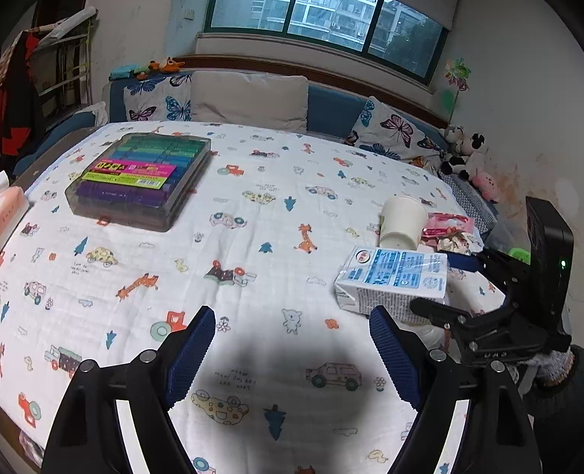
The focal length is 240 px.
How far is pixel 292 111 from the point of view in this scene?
1.047 metres

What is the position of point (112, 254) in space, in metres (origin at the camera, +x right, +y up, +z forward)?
(-0.215, -0.019, 0.221)

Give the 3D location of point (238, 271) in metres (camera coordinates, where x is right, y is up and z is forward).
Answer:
(-0.058, -0.037, 0.249)

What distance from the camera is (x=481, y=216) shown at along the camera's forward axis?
3.057 ft

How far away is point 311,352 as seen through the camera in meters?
0.200

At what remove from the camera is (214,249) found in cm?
26.3

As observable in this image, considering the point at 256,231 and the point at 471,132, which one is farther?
the point at 471,132

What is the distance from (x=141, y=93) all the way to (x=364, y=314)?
1418 millimetres

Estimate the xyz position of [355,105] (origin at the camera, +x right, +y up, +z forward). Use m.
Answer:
(0.348, 0.728, 1.122)

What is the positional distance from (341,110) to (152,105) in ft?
3.346

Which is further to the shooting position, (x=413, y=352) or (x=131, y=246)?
(x=131, y=246)

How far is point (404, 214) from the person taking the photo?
0.986 feet

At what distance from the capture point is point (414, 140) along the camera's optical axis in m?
1.125

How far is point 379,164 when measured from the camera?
1.795 ft

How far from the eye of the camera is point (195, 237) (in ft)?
0.889

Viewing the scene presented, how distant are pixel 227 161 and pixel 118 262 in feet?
0.861

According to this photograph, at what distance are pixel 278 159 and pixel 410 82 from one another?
1.954 m

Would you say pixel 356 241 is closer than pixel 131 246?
No

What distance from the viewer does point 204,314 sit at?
0.330 ft

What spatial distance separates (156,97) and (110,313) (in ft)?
4.037

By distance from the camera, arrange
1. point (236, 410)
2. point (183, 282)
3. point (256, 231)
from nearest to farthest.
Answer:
point (236, 410) → point (183, 282) → point (256, 231)

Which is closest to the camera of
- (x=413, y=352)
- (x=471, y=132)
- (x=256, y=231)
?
(x=413, y=352)

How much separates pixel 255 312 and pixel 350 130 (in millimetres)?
1241
